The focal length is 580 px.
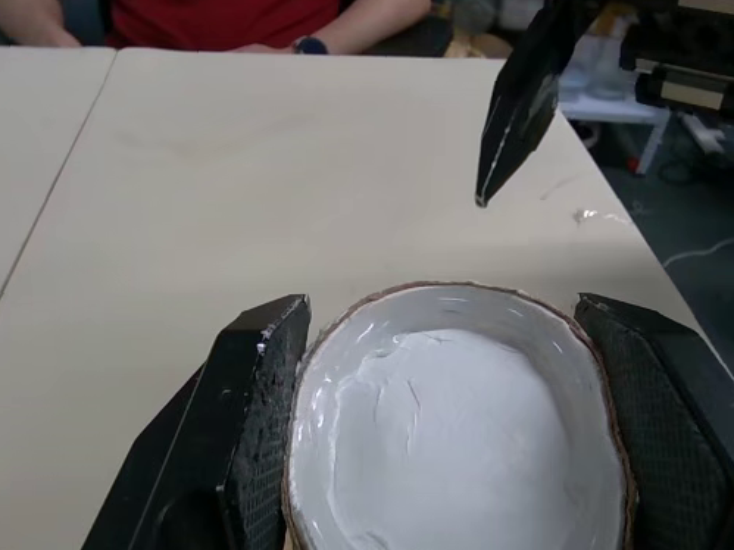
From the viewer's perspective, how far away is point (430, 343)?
9.4 centimetres

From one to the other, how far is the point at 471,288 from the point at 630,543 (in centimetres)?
4.3

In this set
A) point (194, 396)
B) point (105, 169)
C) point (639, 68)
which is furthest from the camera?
point (105, 169)

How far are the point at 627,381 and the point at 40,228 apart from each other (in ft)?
1.197

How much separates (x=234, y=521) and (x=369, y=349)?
3.8 cm

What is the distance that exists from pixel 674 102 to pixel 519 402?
154 mm

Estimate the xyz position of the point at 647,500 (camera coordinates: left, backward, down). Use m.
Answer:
(-0.036, -0.072, 0.029)

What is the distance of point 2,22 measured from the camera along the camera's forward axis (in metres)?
0.808

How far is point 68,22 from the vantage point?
873 millimetres

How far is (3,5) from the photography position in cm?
80.4

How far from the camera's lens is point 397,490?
0.259 feet

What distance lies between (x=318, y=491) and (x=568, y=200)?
38.1 centimetres

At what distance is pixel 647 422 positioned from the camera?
2.89 inches

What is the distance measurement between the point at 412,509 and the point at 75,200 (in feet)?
1.208

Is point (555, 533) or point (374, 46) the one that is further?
point (374, 46)

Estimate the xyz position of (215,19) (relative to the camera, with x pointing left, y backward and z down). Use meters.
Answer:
(0.218, -0.835, -0.368)

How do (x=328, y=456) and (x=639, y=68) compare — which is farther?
(x=639, y=68)

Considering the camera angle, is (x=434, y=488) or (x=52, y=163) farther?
(x=52, y=163)

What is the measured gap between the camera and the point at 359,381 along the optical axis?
0.090 meters

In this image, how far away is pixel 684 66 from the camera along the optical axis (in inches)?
7.14

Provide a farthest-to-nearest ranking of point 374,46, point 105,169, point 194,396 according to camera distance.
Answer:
point 374,46 > point 105,169 > point 194,396

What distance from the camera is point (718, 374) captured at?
69 mm

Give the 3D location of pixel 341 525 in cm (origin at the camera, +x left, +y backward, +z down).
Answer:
(0.3, -7.6, 3.3)
